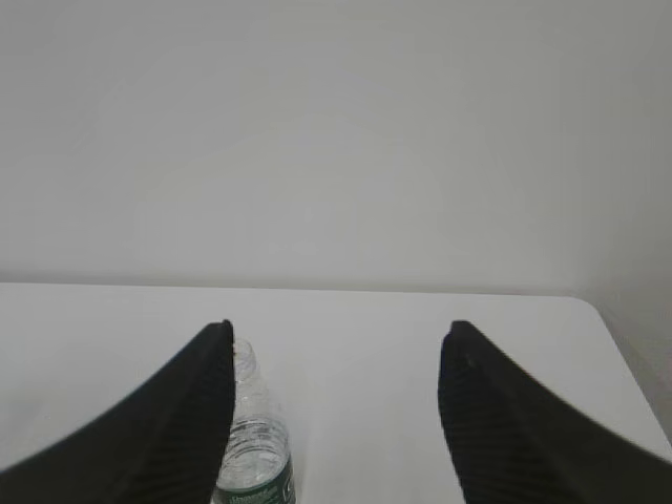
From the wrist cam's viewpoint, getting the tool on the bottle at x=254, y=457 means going down.
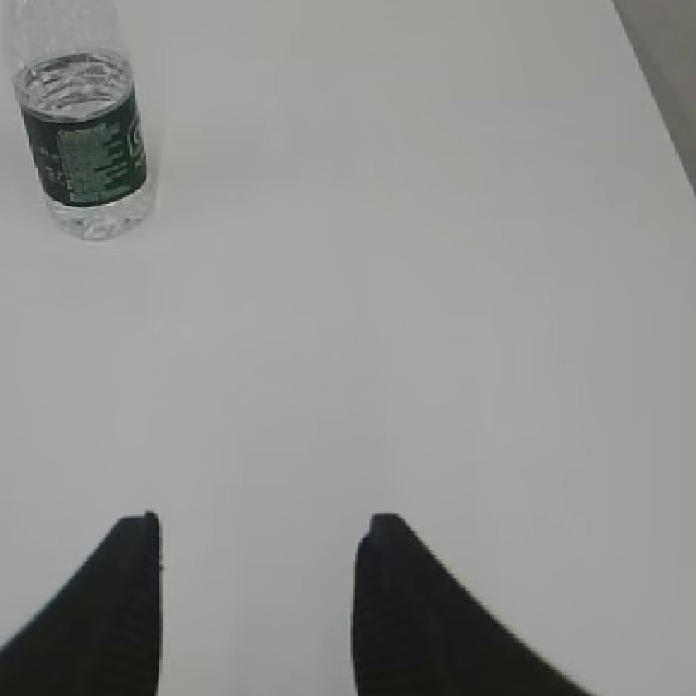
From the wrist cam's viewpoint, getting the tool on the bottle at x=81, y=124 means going up.
